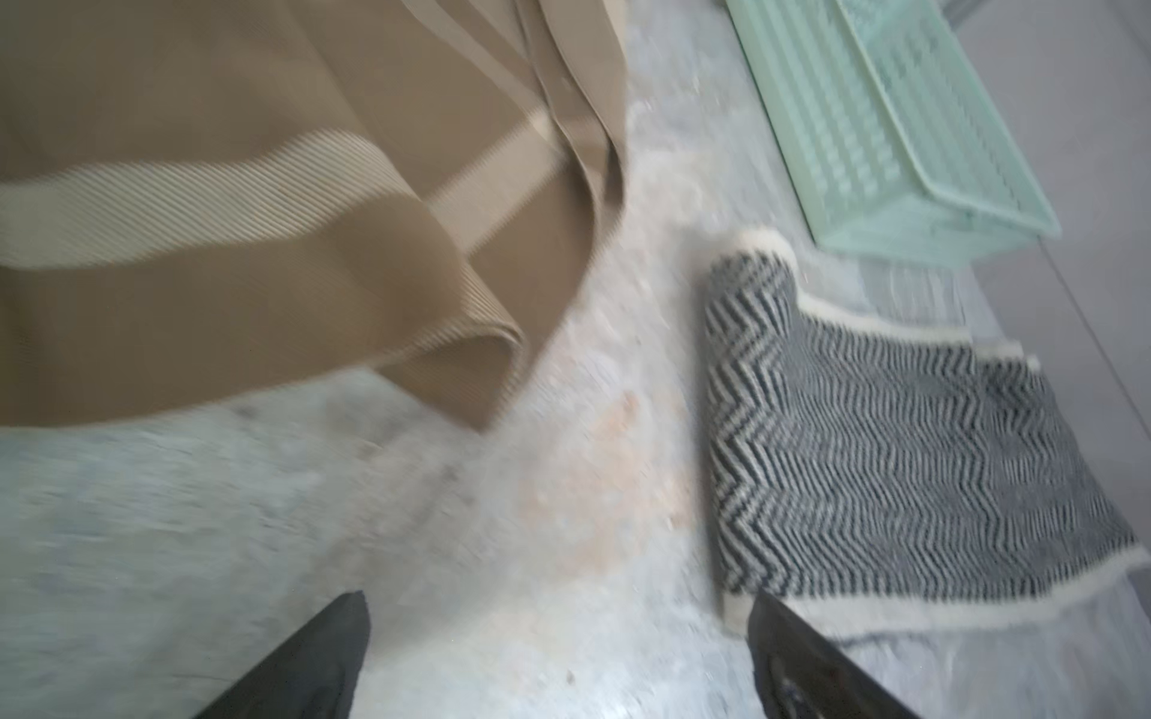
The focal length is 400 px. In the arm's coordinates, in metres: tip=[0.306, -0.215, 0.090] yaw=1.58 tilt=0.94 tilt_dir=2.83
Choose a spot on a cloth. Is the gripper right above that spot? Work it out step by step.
Cloth: pixel (301, 188)
Going straight down, the gripper lands at: (488, 578)
Error right in the picture ~ -0.092 m
Error up in the picture ~ 0.135 m
Picture right, in the arm's axes = (cos(yaw), sin(yaw)) = (cos(1.58), sin(1.58)) = (-0.009, 1.000)
Picture up, in the arm's axes = (-sin(yaw), cos(yaw)) = (-1.000, -0.009)
Move = error right * picture right + error up * picture up = -0.092 * (-0.009, 1.000) + 0.135 * (-1.000, -0.009) = (-0.134, -0.093) m
Goal = tip + move = (0.306, -0.215) + (-0.134, -0.093) = (0.172, -0.308) m
Distance to move = sqrt((-0.134)**2 + (-0.093)**2) = 0.163 m
Lined up (within 0.02 m)? 0.163 >= 0.02, so no
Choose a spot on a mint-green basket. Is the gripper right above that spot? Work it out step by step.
Mint-green basket: pixel (913, 178)
Going straight down, the gripper lands at: (488, 578)
Error right in the picture ~ 0.269 m
Error up in the picture ~ 0.237 m
Picture right, in the arm's axes = (cos(yaw), sin(yaw)) = (cos(1.58), sin(1.58)) = (-0.009, 1.000)
Picture up, in the arm's axes = (-sin(yaw), cos(yaw)) = (-1.000, -0.009)
Move = error right * picture right + error up * picture up = 0.269 * (-0.009, 1.000) + 0.237 * (-1.000, -0.009) = (-0.239, 0.267) m
Goal = tip + move = (0.306, -0.215) + (-0.239, 0.267) = (0.067, 0.052) m
Distance to move = sqrt((-0.239)**2 + 0.267**2) = 0.358 m
Lined up (within 0.02 m)? 0.358 >= 0.02, so no
